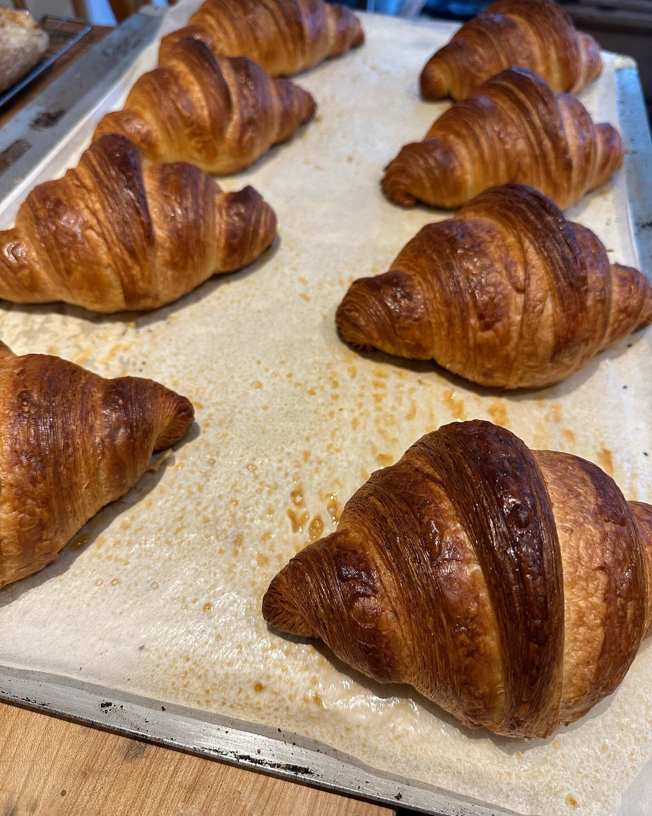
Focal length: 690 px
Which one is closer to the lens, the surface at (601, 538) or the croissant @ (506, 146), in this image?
The surface at (601, 538).
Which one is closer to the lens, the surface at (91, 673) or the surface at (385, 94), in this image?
The surface at (91, 673).
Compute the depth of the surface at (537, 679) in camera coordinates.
24.4 cm.
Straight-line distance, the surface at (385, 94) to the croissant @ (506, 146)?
16.0 cm.
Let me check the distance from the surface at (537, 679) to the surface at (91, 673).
16.8 cm.
